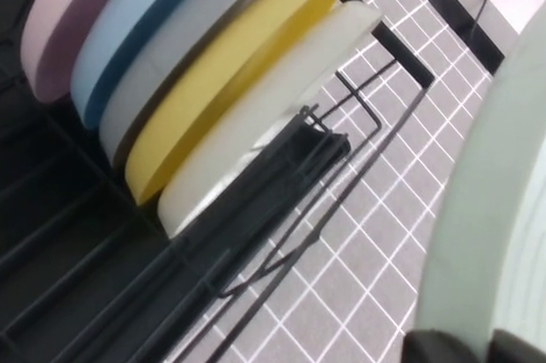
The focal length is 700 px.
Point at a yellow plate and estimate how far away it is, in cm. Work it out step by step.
Pixel: (265, 31)
Endpoints: (204, 52), (245, 90)
Size in the image = √((245 − 204)² + (90 − 52)²) = 56 px
True size ≈ 2.8 cm
Depth = focal length × true size ÷ size in the image = 700 × 2.8 ÷ 56 = 35.0 cm
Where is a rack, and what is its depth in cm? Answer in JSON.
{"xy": [2, 303], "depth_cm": 39.3}
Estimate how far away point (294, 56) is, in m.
0.355
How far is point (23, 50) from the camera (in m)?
0.408
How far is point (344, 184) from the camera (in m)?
0.612
